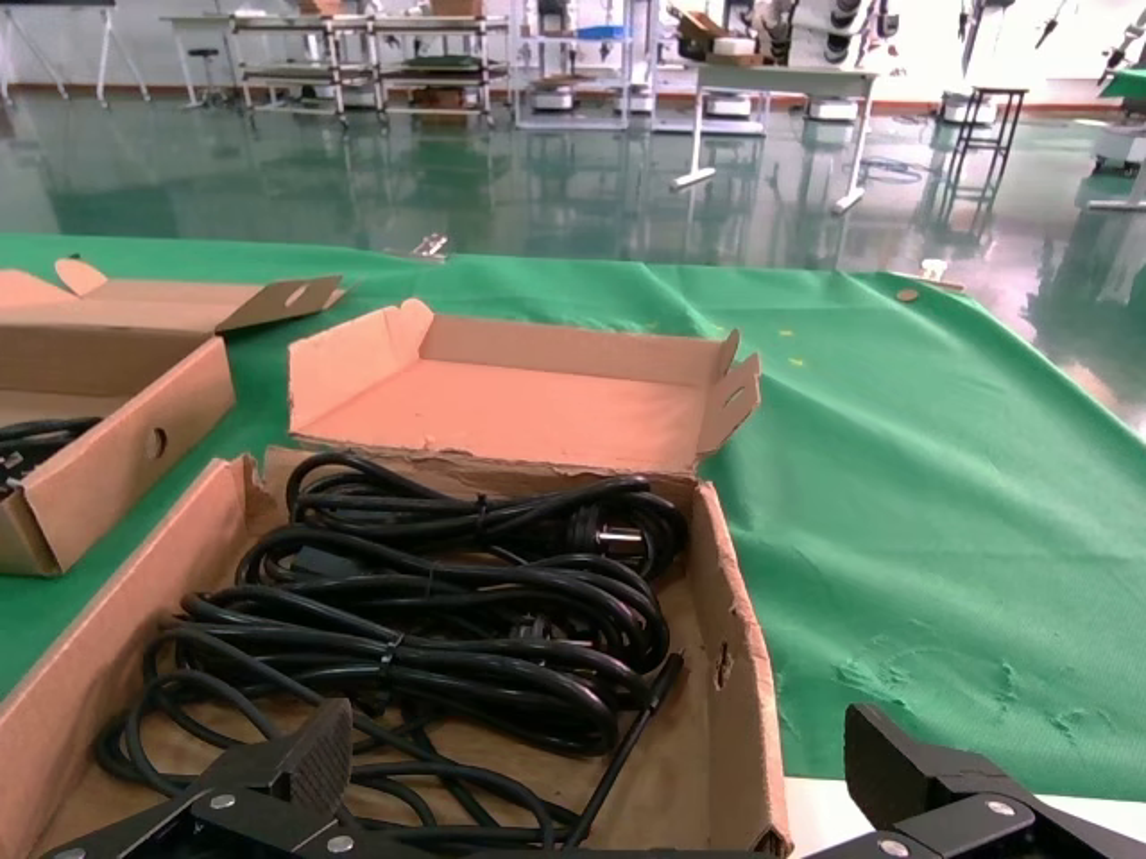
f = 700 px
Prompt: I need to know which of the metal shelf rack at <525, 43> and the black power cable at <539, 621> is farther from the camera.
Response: That's the metal shelf rack.

